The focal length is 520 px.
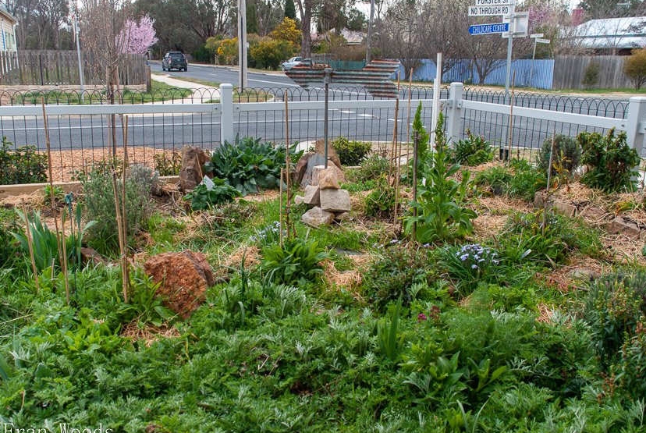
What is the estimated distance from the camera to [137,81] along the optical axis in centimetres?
2434

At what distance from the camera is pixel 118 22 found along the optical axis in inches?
493

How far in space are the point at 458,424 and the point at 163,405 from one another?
1364mm

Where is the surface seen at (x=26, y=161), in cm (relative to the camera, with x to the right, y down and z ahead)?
(-356, -67, 624)

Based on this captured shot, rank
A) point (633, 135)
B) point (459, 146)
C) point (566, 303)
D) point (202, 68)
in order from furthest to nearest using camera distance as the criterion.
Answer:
point (202, 68) > point (459, 146) > point (633, 135) > point (566, 303)

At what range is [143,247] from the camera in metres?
4.55

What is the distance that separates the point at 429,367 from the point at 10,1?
64.9m

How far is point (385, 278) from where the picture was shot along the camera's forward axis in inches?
146

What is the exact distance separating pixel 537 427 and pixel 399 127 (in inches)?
477

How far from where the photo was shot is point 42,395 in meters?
2.35

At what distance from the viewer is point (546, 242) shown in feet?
13.7

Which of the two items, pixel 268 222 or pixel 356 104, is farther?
pixel 356 104

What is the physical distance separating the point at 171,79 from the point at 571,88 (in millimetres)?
24351

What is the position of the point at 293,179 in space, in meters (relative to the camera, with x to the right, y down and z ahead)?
(-0.38, -0.48, 6.67)

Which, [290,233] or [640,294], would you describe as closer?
[640,294]

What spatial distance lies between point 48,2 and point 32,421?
64681 mm

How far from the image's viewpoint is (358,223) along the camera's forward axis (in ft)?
16.9

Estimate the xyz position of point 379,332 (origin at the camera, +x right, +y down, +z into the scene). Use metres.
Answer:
(0.32, 0.65, 2.91)

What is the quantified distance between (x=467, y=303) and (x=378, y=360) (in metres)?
1.02

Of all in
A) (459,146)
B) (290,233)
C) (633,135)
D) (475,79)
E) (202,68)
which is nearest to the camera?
(290,233)

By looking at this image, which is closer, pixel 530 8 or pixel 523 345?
pixel 523 345

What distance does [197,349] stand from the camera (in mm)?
2909

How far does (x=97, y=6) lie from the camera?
1145cm
